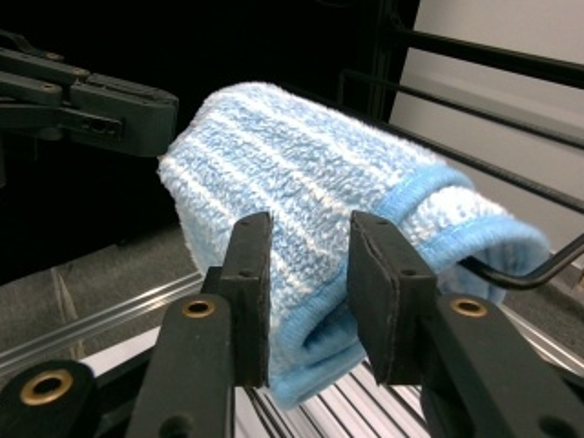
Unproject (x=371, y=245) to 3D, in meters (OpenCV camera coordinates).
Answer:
(0.018, 0.006, 0.089)

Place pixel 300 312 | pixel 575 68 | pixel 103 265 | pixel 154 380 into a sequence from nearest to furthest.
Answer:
pixel 154 380 → pixel 300 312 → pixel 575 68 → pixel 103 265

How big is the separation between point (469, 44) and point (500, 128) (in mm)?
394

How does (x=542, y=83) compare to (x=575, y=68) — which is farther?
(x=542, y=83)

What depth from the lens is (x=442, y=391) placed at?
6.9 cm

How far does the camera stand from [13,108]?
6.01 inches

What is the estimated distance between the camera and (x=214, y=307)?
0.068 meters

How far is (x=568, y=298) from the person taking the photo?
1267 millimetres

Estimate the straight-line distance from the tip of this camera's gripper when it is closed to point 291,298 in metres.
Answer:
0.037

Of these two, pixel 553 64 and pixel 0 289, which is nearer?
pixel 553 64

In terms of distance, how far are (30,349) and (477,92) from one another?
162.0 cm

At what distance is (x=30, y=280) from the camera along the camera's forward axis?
52.53 inches

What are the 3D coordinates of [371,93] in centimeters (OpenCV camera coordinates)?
(25.9, -40.9, 130.7)

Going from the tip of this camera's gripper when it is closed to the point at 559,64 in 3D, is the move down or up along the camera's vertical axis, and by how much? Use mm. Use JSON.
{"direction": "up", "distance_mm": 335}

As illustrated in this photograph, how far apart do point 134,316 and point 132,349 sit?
928 mm

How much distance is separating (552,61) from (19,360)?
1561 mm

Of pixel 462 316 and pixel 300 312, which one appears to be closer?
pixel 462 316

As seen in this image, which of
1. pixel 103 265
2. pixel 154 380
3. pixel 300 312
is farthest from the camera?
pixel 103 265

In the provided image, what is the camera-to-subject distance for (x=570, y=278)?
1.283 meters

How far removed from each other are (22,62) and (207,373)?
0.193 m

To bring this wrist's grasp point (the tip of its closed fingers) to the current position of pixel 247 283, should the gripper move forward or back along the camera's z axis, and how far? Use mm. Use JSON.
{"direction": "back", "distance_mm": 38}

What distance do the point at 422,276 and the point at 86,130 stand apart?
159 mm

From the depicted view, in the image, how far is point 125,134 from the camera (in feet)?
0.577

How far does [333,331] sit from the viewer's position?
0.144m

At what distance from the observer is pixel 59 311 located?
1238 mm

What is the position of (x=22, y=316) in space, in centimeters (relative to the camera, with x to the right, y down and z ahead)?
(-85.3, 30.9, 121.5)

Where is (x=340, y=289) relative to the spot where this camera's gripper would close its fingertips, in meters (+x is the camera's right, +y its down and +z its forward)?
(0.011, 0.016, 0.016)
